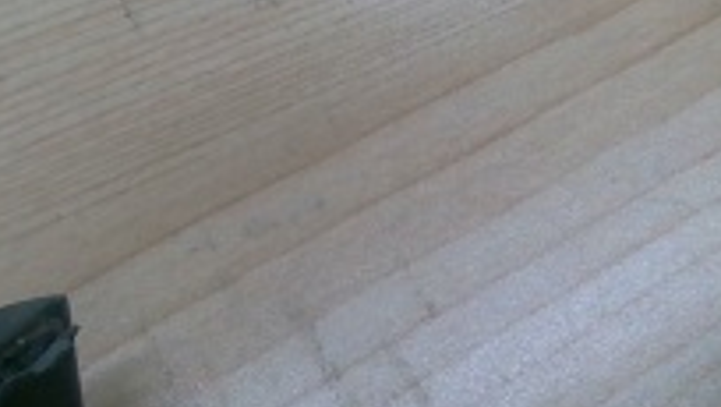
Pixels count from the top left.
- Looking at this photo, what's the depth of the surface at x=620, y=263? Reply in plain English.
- Around 10.8 centimeters.
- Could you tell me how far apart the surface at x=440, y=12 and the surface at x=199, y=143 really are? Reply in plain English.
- ~4.7 centimeters
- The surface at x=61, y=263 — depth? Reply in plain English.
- It's roughly 11.1 centimeters from the lens.
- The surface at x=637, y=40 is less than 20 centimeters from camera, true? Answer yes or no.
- Yes.
